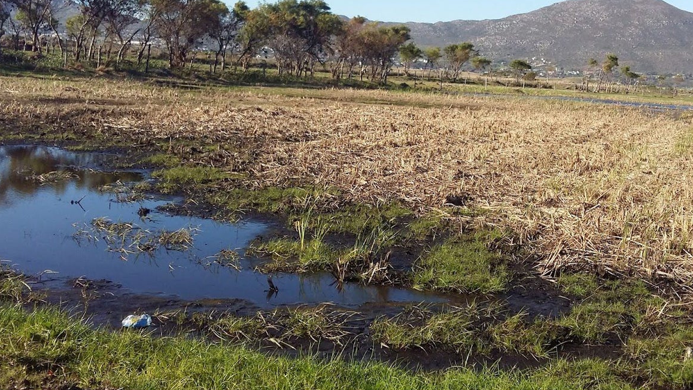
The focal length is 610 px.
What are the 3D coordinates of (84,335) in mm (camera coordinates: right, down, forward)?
(-2641, 1422, 6474)

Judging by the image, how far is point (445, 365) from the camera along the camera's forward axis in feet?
22.0

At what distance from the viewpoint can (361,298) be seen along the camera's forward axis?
875 centimetres

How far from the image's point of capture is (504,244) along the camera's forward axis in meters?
10.6

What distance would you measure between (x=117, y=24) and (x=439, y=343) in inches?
2467

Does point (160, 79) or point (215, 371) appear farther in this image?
point (160, 79)

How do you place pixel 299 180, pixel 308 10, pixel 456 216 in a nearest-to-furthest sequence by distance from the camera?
1. pixel 456 216
2. pixel 299 180
3. pixel 308 10

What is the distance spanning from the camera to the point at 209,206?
1342cm

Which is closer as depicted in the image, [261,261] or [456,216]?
[261,261]

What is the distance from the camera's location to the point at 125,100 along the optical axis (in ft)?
102

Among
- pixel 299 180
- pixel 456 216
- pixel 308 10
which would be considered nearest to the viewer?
pixel 456 216

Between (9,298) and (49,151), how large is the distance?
43.1 feet

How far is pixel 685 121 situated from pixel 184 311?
3878cm

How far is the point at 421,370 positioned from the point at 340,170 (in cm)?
1018

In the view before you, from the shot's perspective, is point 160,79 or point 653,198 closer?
point 653,198

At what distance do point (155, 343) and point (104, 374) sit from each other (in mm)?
916

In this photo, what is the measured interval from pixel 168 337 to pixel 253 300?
6.19 feet

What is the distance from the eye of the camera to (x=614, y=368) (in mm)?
6450

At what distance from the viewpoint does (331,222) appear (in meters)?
11.9

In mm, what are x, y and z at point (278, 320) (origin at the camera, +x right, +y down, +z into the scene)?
(-818, 1535, 7642)

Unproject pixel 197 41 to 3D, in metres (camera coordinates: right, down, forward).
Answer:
(-16.95, -17.59, 71.37)

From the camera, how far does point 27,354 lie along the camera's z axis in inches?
228

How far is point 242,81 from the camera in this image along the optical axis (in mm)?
58739
